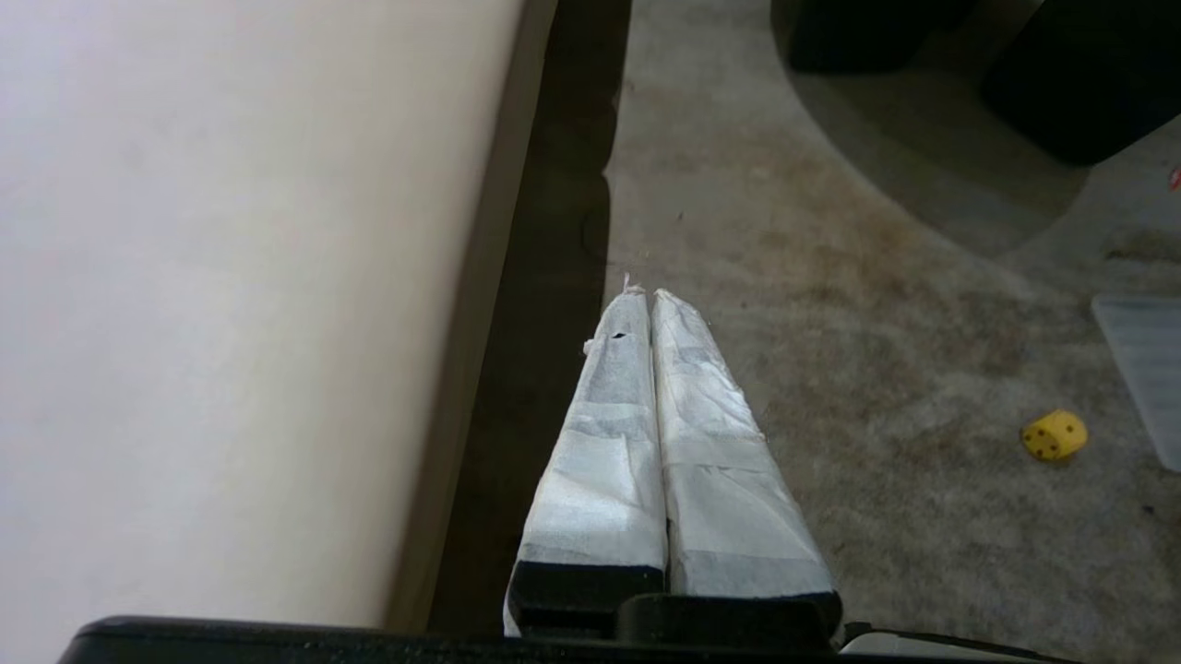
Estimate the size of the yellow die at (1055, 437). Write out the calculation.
Physical size ≈ 6.1 cm
Edges: (1043, 415), (1067, 459)
Apparent size = √((1067 - 1043)² + (459 - 415)²) = 50 px
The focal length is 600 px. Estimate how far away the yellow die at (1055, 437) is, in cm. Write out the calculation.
Distance = focal length · physical size / apparent size = 600 · 6.1 / 50 = 73.2 cm
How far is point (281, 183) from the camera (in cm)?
32.6
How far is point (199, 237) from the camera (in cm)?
30.4
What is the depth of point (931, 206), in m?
0.971
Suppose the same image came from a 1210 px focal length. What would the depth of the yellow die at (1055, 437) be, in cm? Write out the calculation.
Distance = focal length · physical size / apparent size = 1210 · 6.1 / 50 = 147.6 cm
